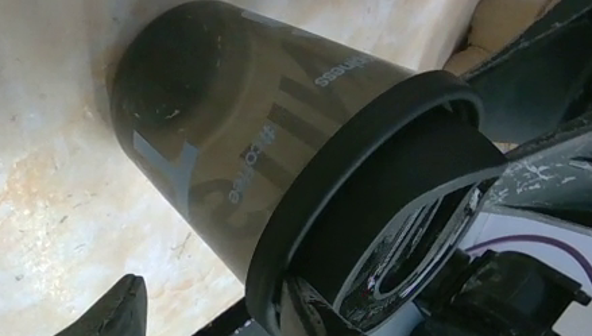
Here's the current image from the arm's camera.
1. what is distance of the spot at pixel column 440, row 247 to the camera
Report lengths in cm. Answer in a sentence.
The range from the camera to the spot at pixel column 440, row 247 is 18.1 centimetres.
2. In three-dimensional space, how far apart are the spot at pixel column 111, row 74 and the cup at column 238, row 143? Report lengths in cm. Answer in a sentence.
The segment joining the spot at pixel column 111, row 74 and the cup at column 238, row 143 has a length of 6.8 centimetres.
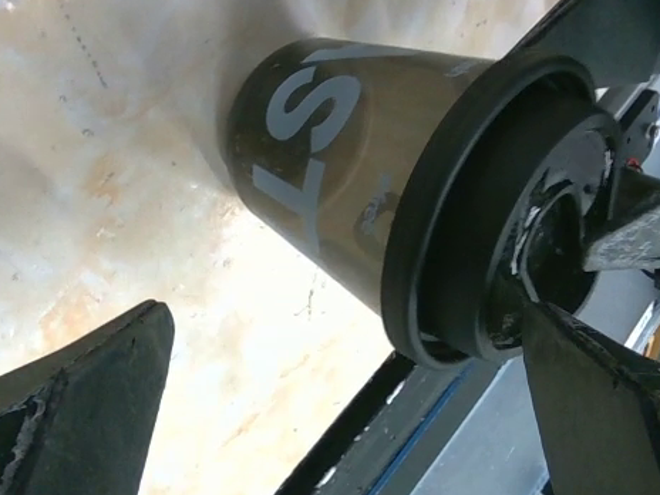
3. what is distance of the takeout coffee at column 343, row 164 to the camera
Report lengths in cm. Answer in a sentence.
The range from the camera to the takeout coffee at column 343, row 164 is 16.1 centimetres.
4. In three-dimensional space, how far apart are the takeout coffee at column 343, row 164 and the spot at pixel column 598, row 320? Report lengths in cm. Answer in a sentence.
The segment joining the takeout coffee at column 343, row 164 and the spot at pixel column 598, row 320 has a length of 56.4 centimetres.
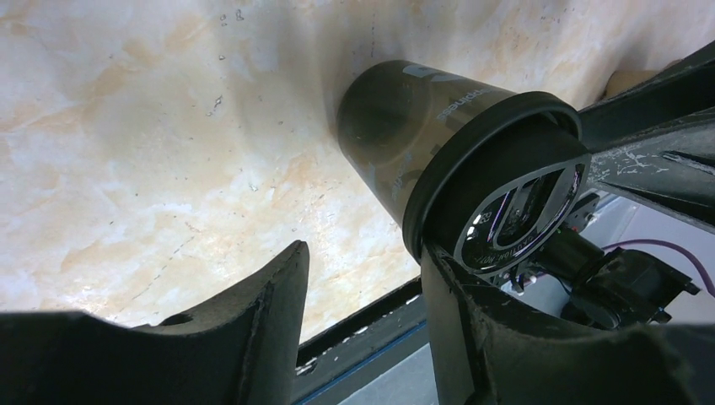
5. what is distance of the spot at pixel column 23, row 248 to the camera
Report lengths in cm. Answer in a sentence.
The range from the camera to the spot at pixel column 23, row 248 is 15.8 centimetres.
6. In three-dimensional space, how far apart are the cup at column 438, row 143 and the spot at pixel column 585, row 210? Report lengths in cm. Answer in a sentence.
The segment joining the cup at column 438, row 143 and the spot at pixel column 585, row 210 has a length of 47.2 centimetres.
